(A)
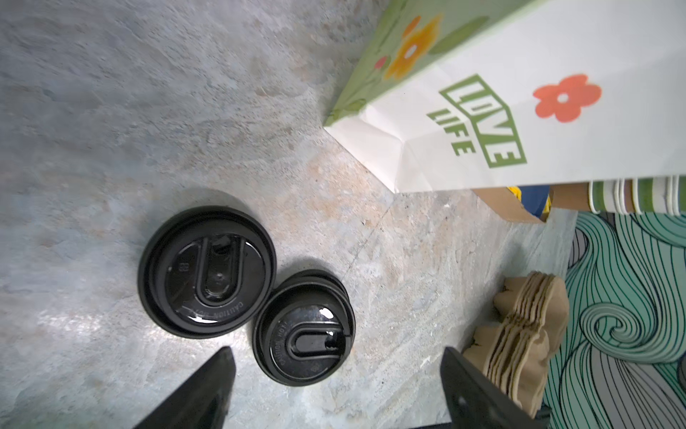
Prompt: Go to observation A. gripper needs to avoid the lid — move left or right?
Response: Right.

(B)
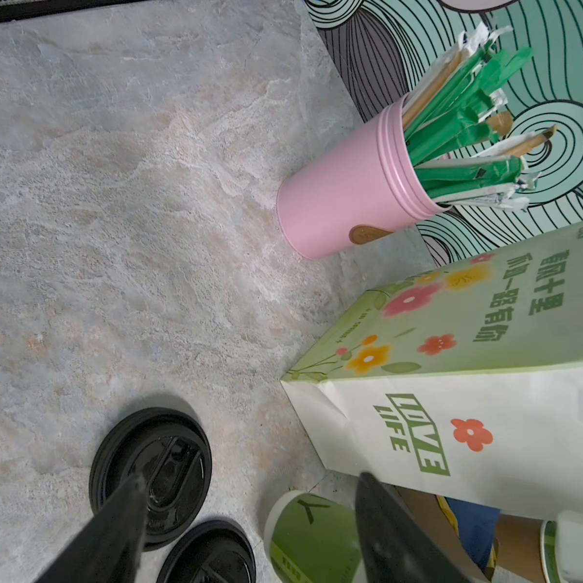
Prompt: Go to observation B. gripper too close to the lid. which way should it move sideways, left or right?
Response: Right.

